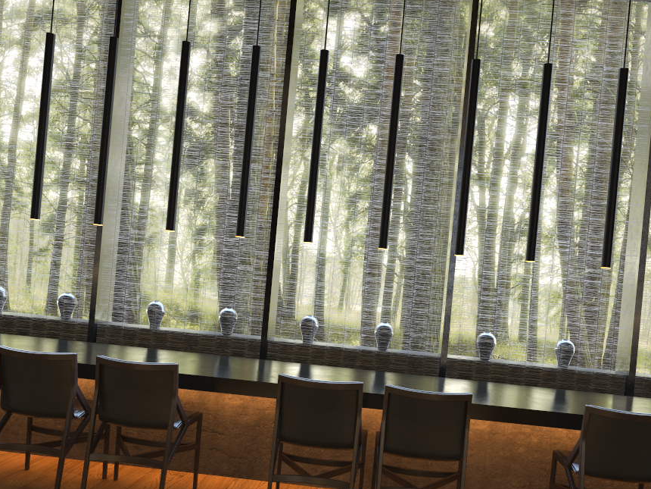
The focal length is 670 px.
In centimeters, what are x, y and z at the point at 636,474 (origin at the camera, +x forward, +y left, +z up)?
(338, -162, -119)

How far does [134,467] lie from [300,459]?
4.04 feet

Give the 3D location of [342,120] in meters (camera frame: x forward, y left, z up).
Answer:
(18.82, -0.48, 3.43)

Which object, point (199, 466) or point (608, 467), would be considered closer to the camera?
point (608, 467)

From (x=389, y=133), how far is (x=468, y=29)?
5.86 feet

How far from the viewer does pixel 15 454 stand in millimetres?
4468

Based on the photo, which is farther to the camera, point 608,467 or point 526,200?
point 526,200

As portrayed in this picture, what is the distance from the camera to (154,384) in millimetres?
3644

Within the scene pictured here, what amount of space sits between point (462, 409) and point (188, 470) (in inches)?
77.3

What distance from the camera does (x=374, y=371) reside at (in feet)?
16.1

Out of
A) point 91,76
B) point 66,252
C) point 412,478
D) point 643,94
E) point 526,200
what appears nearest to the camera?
point 412,478

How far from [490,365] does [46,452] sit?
3392 mm

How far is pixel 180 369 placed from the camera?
166 inches

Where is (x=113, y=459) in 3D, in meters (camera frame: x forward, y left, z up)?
(3.64, 1.16, -1.17)

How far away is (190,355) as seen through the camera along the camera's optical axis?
4.92 meters

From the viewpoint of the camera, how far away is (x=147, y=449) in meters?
4.41

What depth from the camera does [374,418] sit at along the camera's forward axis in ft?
14.0

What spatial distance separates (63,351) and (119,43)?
277 cm

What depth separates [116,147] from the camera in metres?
5.97

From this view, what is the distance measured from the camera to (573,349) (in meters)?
5.41

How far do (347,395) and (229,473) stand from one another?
1.31 metres

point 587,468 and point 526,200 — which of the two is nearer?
point 587,468

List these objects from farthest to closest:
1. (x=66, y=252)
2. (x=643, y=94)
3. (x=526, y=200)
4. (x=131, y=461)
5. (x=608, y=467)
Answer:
(x=526, y=200), (x=66, y=252), (x=643, y=94), (x=131, y=461), (x=608, y=467)
